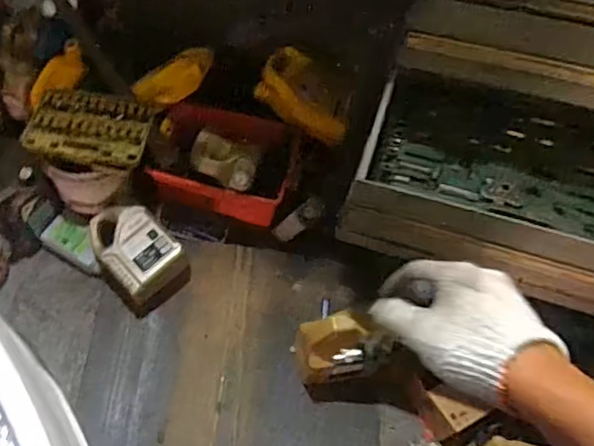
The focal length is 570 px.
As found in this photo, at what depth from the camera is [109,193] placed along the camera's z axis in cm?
160.9

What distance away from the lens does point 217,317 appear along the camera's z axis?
158.3cm

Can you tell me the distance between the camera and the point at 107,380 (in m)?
1.439

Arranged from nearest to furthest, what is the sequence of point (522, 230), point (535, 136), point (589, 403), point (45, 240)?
point (589, 403)
point (522, 230)
point (535, 136)
point (45, 240)

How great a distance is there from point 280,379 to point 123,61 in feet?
3.438

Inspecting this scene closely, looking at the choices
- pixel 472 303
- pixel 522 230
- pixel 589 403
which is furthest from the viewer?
pixel 522 230

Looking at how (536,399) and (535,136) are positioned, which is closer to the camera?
(536,399)

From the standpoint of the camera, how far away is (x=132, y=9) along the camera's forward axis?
165.6 centimetres

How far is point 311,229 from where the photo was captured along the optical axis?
1.641 metres

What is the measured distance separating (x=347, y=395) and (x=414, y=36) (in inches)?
32.84

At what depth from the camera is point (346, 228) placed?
1.264 meters

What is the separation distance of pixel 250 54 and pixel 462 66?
2.164ft

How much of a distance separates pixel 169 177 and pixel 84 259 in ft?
1.118

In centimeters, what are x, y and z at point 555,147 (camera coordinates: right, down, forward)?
(49.0, -14.4, 128.6)

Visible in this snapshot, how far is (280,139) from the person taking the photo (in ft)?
5.325

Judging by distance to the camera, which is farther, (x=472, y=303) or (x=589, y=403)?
(x=472, y=303)

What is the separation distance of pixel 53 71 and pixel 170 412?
112.3 cm

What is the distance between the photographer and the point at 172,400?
1.427 meters

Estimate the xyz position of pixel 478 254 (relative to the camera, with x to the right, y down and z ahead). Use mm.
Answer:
(327, 64, 1182)

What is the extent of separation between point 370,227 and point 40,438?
0.813 m

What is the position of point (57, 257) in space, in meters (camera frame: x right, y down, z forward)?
(-0.703, 0.099, 1.577)

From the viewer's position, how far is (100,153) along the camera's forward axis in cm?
146.6

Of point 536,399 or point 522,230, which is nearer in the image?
point 536,399
